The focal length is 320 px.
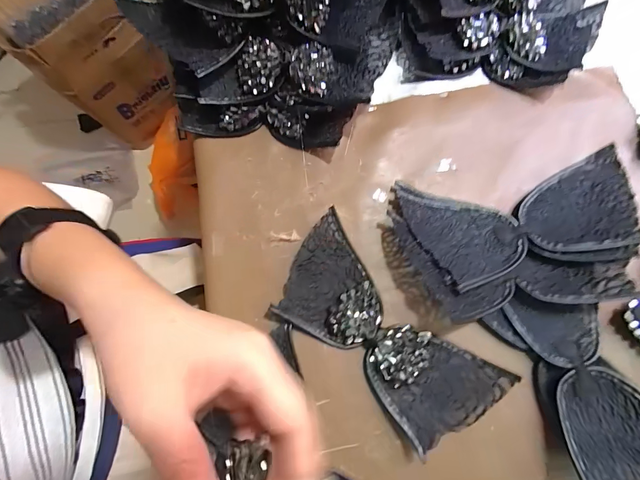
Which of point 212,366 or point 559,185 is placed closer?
point 212,366

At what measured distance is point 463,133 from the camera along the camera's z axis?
1.082ft

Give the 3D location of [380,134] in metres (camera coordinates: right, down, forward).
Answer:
(0.062, -0.109, 0.332)

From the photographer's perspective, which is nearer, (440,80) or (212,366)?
(212,366)

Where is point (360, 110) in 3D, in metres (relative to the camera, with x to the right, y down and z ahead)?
(0.042, -0.136, 0.337)

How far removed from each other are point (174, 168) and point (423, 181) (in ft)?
2.869

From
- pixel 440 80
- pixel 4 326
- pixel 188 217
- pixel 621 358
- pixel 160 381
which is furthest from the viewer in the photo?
pixel 188 217

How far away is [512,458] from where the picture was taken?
0.860 ft

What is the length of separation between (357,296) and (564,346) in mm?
179

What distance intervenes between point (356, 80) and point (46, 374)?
39.1cm

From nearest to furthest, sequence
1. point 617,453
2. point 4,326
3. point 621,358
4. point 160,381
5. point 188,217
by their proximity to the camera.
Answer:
1. point 160,381
2. point 4,326
3. point 617,453
4. point 621,358
5. point 188,217

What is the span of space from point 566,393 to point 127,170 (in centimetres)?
124.4

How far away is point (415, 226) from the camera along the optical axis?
293 mm

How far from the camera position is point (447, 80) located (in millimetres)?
350

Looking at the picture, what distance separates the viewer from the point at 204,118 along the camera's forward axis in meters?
0.330

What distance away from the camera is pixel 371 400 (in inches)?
10.60

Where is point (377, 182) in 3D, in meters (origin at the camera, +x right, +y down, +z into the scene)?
(0.058, -0.058, 0.322)

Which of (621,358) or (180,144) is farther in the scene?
(180,144)

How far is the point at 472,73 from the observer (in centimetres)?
35.2

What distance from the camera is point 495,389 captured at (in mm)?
256

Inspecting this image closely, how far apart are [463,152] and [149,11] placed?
1.088 feet

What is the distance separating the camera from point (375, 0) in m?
0.309

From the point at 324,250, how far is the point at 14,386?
28.2cm
